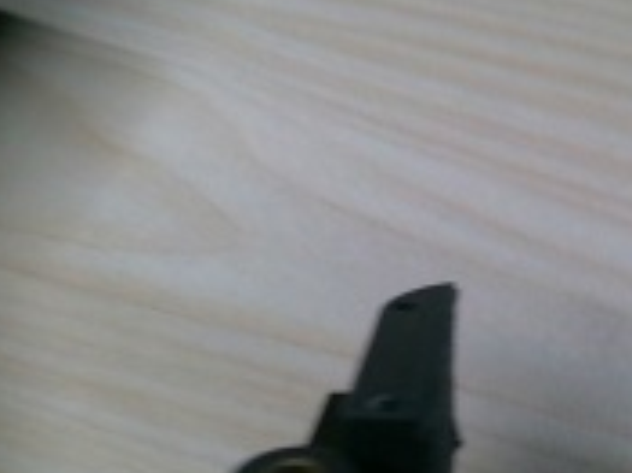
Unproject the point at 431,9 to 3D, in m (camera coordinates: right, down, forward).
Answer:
(0.025, -0.048, 0.166)

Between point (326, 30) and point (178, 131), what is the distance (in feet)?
0.12

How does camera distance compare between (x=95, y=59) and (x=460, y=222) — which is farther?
(x=95, y=59)

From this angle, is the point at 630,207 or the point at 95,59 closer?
the point at 630,207

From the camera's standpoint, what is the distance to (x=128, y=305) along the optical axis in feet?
0.47

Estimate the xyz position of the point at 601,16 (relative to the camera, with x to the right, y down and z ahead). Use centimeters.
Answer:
(5.9, -4.6, 15.7)

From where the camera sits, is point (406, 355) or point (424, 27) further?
point (424, 27)

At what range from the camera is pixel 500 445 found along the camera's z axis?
11.6cm

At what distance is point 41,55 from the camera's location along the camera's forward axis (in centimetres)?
17.8

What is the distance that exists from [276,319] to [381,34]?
2.59 inches

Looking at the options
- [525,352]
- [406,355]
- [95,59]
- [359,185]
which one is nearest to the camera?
[406,355]

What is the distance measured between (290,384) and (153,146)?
0.189 ft

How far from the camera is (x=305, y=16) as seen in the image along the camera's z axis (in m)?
0.17

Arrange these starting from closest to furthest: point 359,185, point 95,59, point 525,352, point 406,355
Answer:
point 406,355
point 525,352
point 359,185
point 95,59

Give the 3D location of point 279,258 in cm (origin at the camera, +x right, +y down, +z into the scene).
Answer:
(-0.6, 0.4, 14.2)

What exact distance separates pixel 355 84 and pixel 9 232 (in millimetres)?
69

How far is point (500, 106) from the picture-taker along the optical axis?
0.15 metres

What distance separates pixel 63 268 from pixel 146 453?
3.9cm

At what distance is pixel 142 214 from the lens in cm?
15.2

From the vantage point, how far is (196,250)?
14.6cm

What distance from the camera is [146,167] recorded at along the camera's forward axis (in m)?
0.16

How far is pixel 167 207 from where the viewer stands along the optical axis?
152 millimetres
